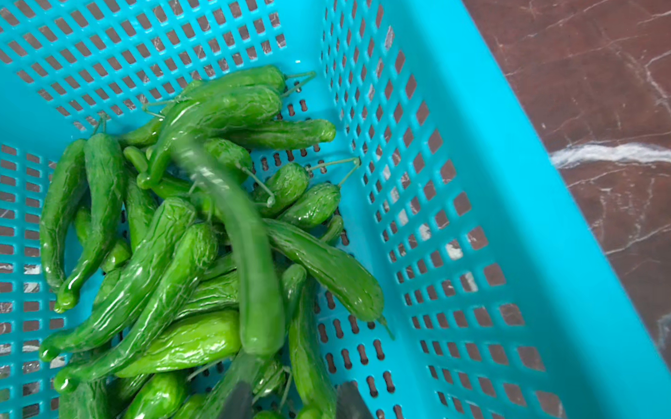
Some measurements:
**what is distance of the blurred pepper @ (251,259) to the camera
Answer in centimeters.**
roughly 15.0 centimeters

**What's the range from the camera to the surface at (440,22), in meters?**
roughly 0.105 meters

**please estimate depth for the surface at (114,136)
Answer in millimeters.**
roughly 195 millimeters

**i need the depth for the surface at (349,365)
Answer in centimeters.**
roughly 17.4 centimeters

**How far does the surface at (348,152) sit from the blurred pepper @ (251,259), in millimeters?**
roughly 93 millimeters

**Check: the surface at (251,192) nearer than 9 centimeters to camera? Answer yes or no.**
no

